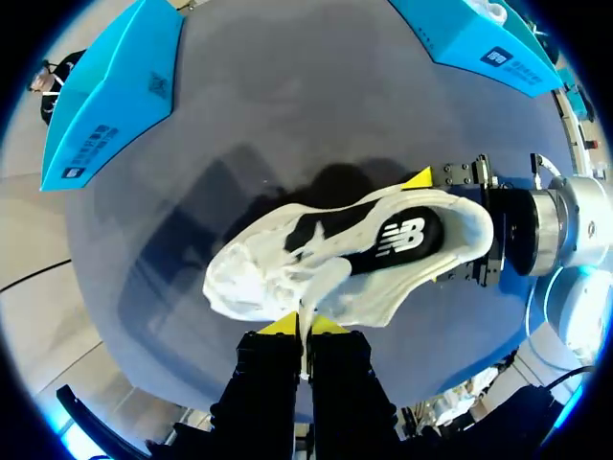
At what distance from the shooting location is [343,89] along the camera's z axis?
19.9 cm

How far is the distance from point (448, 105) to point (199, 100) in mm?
353

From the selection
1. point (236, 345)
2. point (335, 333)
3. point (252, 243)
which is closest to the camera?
point (335, 333)

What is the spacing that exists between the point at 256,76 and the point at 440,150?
259 mm

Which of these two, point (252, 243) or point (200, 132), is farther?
point (200, 132)

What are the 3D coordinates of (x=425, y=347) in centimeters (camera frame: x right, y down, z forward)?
(19.8, 18.4, 25.1)

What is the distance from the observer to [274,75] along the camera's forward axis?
7.88 inches

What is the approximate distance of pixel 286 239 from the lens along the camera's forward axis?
174 mm

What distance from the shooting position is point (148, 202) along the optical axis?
24.2 centimetres

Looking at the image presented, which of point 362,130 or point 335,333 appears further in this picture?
point 362,130

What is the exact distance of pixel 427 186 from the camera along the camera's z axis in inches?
6.62

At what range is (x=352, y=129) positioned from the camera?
0.208 meters

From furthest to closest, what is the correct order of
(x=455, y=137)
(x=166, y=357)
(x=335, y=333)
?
1. (x=166, y=357)
2. (x=455, y=137)
3. (x=335, y=333)

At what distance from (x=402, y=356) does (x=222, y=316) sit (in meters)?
0.289

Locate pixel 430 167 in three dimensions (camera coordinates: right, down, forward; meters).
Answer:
(0.122, -0.066, 0.162)

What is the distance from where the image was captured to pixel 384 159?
212 millimetres

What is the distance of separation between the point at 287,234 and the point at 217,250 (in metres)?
0.120

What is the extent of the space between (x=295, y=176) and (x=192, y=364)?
0.390m

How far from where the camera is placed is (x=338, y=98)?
0.663 feet

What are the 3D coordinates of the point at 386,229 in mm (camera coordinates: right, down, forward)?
(83, -5, 193)

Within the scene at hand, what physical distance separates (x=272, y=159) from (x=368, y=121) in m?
0.123

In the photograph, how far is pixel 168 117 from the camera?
0.216 meters

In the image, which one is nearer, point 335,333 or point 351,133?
point 335,333
